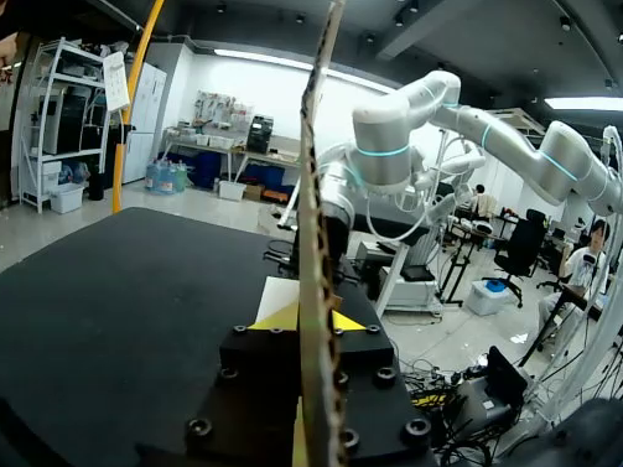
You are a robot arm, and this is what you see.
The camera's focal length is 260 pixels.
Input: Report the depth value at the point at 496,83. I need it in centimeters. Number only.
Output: 342.2
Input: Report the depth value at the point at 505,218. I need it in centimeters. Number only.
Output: 467.8
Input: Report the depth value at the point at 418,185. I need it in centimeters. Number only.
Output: 141.8
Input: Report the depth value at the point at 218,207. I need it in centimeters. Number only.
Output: 342.2
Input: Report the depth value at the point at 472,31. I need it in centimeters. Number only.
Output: 227.0
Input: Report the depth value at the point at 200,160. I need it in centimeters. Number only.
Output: 400.5
